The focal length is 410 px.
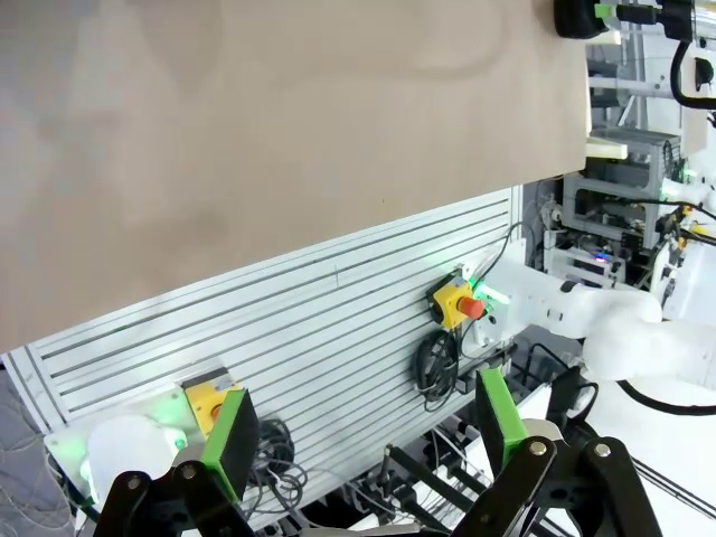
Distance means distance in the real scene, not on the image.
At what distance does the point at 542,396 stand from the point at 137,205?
3.856 ft

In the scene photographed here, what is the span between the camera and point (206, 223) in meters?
0.38

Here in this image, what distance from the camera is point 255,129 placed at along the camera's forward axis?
0.38 m

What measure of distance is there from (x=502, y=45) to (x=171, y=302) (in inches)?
24.92

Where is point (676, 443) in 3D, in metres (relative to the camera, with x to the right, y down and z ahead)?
(2.352, 1.252, 2.184)

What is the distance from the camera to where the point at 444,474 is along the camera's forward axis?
0.88 m

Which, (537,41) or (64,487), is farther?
(537,41)

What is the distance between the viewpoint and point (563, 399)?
2.41m

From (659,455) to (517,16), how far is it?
312.3cm

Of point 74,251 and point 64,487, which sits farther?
point 64,487

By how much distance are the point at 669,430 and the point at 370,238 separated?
10.078 feet

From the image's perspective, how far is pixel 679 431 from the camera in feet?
7.28

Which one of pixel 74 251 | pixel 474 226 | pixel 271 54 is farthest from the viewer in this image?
pixel 474 226

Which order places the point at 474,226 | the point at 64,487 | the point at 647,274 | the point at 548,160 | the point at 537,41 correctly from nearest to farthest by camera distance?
the point at 64,487, the point at 537,41, the point at 548,160, the point at 474,226, the point at 647,274

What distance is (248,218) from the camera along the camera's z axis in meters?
0.40

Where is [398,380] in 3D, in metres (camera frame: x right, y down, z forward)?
(0.080, 0.224, 0.845)

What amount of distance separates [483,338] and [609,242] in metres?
2.09

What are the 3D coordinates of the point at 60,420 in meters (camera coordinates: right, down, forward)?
(-0.431, 0.207, 0.443)

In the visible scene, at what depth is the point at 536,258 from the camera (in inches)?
98.38

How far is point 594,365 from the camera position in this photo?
2.177ft

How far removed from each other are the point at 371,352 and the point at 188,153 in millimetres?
531

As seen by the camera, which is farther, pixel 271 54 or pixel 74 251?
pixel 271 54

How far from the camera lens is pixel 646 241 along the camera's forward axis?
6.539 ft
